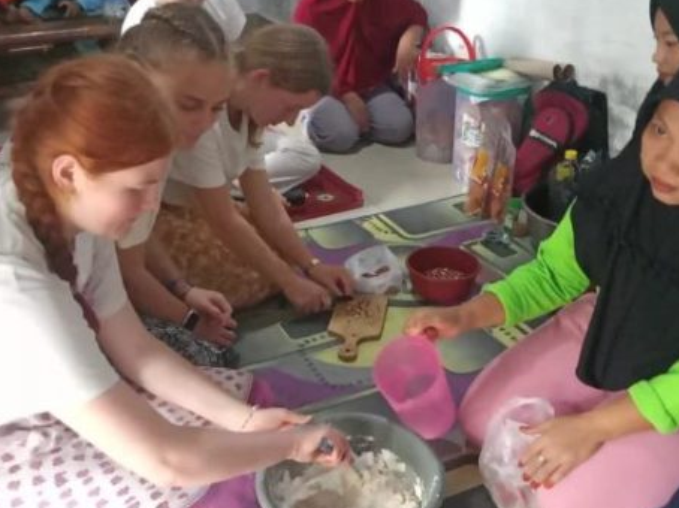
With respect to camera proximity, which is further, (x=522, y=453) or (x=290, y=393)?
(x=290, y=393)

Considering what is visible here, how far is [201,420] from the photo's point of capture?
117cm

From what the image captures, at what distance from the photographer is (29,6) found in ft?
10.8

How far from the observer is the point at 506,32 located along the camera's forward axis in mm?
2587

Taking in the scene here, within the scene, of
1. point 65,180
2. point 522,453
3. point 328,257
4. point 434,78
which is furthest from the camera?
point 434,78

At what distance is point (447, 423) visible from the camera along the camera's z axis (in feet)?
4.56

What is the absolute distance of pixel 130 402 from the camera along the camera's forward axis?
34.1 inches

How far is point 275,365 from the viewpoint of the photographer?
160cm

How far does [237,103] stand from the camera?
5.22 ft

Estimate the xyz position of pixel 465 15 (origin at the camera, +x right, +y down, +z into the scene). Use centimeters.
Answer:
(44, -83, 277)

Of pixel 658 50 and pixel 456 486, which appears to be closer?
pixel 456 486

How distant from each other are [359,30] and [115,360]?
78.0 inches

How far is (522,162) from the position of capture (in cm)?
224

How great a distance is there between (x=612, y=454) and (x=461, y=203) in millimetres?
1222

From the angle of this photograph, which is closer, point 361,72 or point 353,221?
point 353,221

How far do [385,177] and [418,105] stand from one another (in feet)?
0.96

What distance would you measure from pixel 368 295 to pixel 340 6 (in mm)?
1427

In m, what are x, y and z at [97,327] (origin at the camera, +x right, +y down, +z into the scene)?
(-0.33, 0.10, 1.08)

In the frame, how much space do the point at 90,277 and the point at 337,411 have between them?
1.93 ft

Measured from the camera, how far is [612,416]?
116 cm

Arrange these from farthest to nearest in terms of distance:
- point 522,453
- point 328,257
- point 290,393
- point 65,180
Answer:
point 328,257, point 290,393, point 522,453, point 65,180

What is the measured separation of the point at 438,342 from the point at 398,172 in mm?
989

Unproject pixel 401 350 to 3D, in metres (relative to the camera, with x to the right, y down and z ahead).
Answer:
(0.11, 0.17, 1.37)
